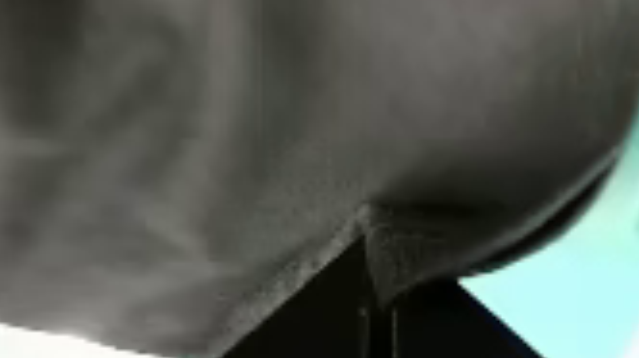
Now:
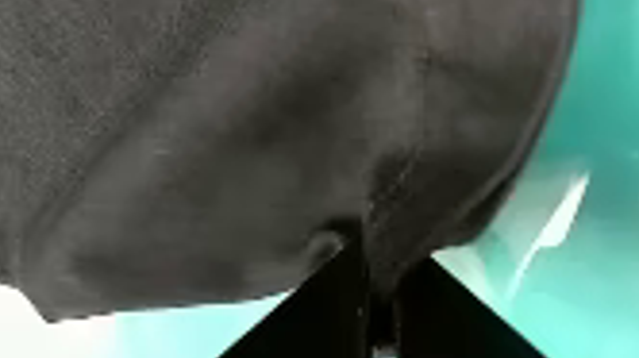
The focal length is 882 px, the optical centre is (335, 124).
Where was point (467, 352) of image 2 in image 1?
on the gripper
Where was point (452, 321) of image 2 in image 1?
on the gripper
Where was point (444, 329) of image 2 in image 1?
on the gripper
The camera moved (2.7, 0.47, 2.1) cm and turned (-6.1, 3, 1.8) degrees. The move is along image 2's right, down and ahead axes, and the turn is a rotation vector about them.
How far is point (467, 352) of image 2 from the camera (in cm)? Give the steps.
Match in image 1: it moves with the camera, so can't triangulate
Estimated depth: about 11.6 cm
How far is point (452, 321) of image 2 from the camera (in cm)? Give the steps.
Match in image 1: it moves with the camera, so can't triangulate
Estimated depth: about 12.6 cm
